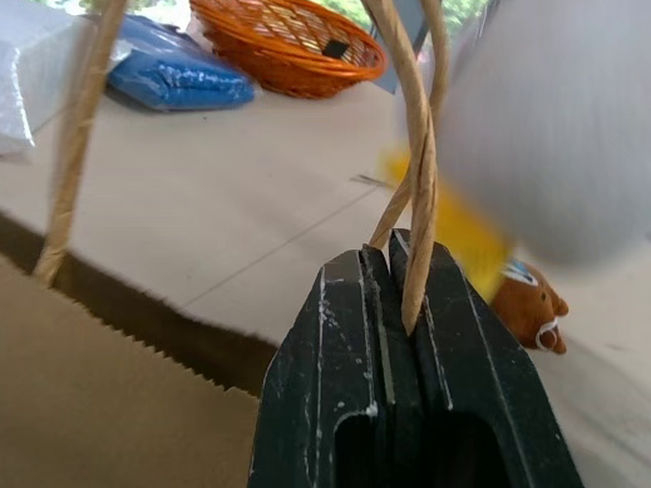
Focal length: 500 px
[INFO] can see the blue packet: Yes
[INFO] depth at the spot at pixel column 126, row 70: 447 mm
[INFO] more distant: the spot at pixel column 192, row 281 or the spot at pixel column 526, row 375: The spot at pixel column 192, row 281
